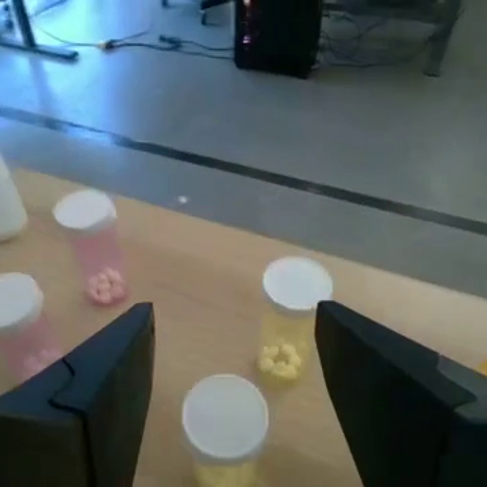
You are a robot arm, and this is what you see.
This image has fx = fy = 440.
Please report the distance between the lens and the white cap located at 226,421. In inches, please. 5.1 in
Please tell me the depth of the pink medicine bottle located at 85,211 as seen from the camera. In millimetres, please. 198 mm
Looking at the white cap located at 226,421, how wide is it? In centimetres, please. 2.6 cm
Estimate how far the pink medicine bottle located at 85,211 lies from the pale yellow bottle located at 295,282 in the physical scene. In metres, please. 0.098 m
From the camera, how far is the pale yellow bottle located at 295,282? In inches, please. 6.5 in
